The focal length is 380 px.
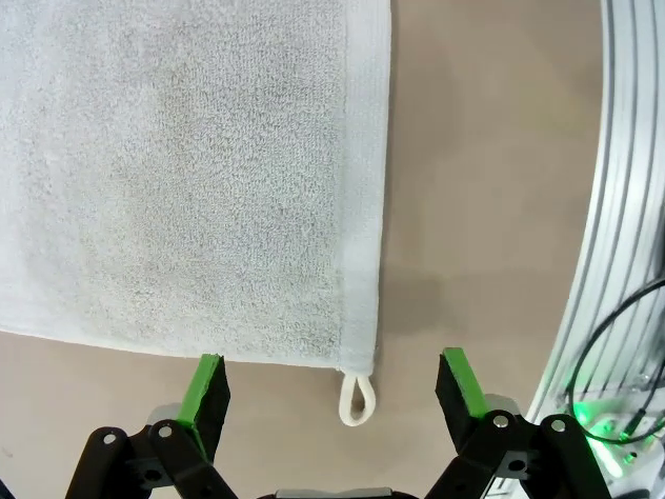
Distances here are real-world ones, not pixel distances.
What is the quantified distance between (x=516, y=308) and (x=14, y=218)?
11.26 inches

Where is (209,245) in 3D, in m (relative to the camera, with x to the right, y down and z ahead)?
(-0.056, -0.002, 0.170)

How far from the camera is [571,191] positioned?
0.149 m

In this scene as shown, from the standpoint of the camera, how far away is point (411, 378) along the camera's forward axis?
18.9cm

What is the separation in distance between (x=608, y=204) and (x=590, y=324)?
0.416 ft

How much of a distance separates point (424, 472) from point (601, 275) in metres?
0.252

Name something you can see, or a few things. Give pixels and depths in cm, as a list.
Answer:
- towel [187,154]: 15.6 cm
- aluminium table rail [628,206]: 28.2 cm

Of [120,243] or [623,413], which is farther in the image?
[623,413]

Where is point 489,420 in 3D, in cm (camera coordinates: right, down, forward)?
(4.4, 4.7, 9.2)

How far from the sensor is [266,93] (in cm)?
14.6

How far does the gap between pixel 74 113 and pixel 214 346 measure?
141 mm

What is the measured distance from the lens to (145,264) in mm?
176

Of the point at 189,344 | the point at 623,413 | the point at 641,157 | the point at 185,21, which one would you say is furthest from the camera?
the point at 623,413

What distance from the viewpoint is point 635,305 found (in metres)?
0.315

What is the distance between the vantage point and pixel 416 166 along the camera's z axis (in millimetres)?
152

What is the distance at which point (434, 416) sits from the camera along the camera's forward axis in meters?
0.198

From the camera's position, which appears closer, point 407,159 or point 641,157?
point 407,159

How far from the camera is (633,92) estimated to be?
0.245 m
